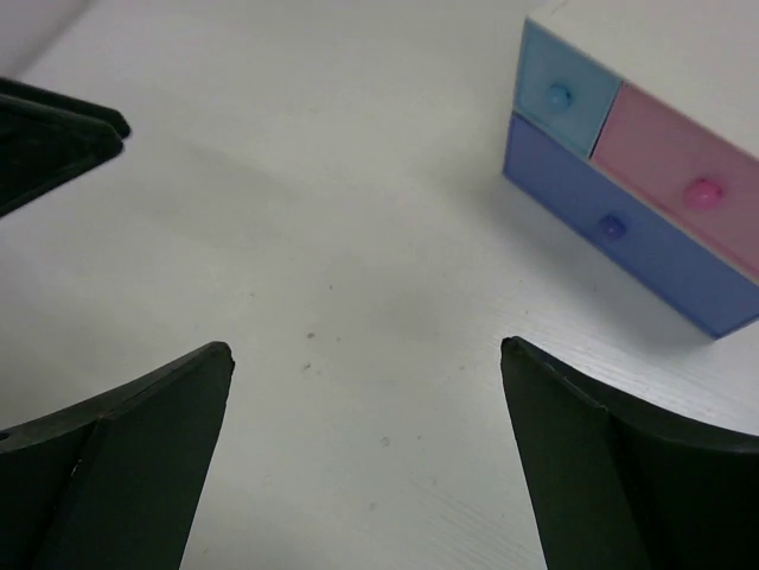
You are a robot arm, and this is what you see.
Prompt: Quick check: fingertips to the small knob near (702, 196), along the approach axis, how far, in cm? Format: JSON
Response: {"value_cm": 13.1}

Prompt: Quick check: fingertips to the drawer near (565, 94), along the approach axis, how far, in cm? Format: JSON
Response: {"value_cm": 21.0}

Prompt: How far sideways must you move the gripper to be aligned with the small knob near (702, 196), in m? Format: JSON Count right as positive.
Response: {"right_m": 0.191}

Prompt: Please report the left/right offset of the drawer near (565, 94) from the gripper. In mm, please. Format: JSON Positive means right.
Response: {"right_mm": 126}

